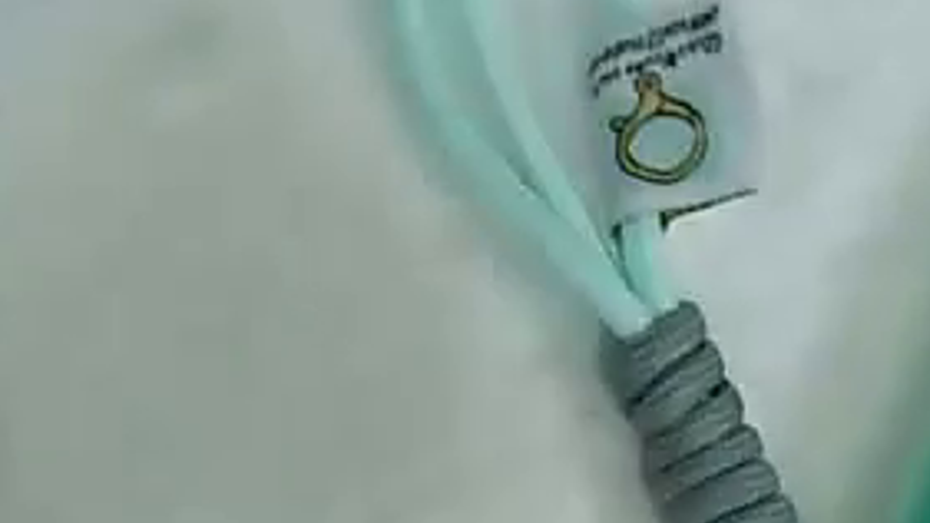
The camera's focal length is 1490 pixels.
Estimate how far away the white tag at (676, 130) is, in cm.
19.9
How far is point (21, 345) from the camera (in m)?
0.177
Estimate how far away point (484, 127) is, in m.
0.207
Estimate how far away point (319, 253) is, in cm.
19.5
